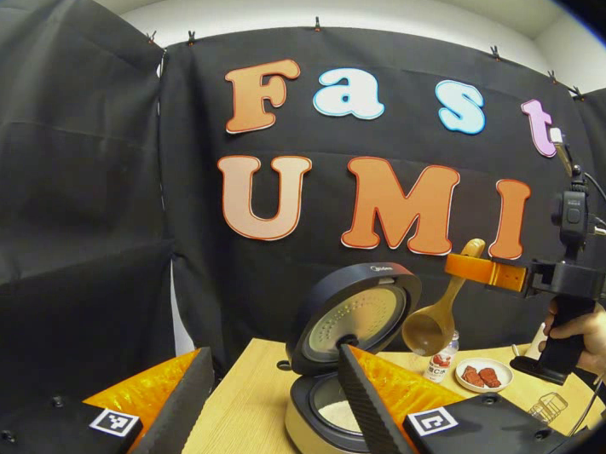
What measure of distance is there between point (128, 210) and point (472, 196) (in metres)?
1.098

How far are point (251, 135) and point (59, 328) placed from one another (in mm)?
870

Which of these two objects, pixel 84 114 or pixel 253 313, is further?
pixel 253 313

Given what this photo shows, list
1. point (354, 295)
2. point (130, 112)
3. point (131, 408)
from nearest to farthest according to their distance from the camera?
1. point (131, 408)
2. point (354, 295)
3. point (130, 112)

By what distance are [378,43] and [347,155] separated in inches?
21.82

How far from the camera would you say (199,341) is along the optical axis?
981 mm

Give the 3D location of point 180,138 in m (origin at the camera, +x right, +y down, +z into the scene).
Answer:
(-0.441, -0.377, 0.880)

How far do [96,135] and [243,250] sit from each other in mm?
645

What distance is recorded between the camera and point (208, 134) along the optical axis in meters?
0.884

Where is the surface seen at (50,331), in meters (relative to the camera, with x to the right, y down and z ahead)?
(-0.571, 0.274, 0.374)

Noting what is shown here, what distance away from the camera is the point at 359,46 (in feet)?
2.585

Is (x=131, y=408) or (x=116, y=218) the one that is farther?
(x=116, y=218)

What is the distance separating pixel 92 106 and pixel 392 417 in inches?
35.63

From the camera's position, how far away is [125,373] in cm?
61.6

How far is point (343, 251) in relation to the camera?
842mm

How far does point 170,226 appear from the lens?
35.53 inches

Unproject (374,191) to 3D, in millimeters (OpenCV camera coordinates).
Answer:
(221, -124, 809)

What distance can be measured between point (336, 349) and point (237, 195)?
0.641 m

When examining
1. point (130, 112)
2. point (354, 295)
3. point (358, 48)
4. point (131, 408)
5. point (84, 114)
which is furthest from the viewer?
point (358, 48)

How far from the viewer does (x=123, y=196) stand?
0.687m

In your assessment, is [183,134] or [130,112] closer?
[130,112]

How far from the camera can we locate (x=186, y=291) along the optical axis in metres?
0.946

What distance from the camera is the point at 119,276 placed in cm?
65.0
